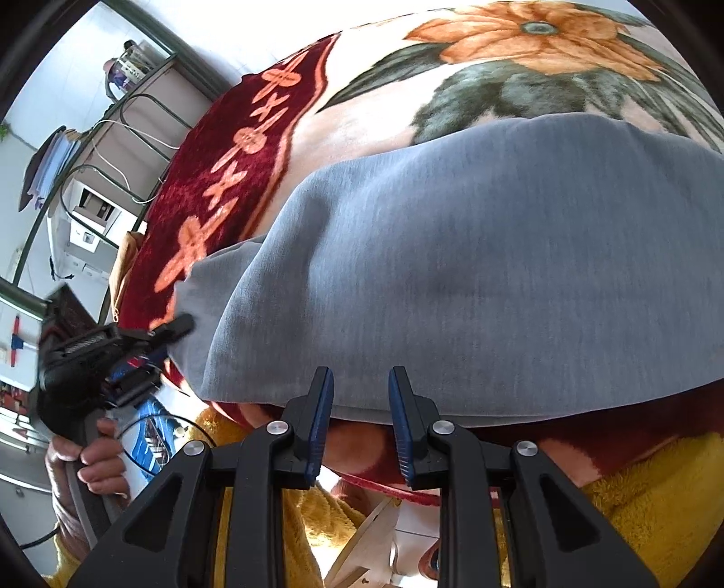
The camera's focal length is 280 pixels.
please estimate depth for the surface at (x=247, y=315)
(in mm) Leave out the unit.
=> 178
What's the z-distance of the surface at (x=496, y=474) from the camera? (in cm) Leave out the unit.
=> 6.4
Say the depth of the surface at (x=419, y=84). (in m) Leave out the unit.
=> 0.261
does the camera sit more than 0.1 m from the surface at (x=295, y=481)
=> No.
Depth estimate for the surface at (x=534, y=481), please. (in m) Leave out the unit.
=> 0.052
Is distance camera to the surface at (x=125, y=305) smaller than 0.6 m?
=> Yes.
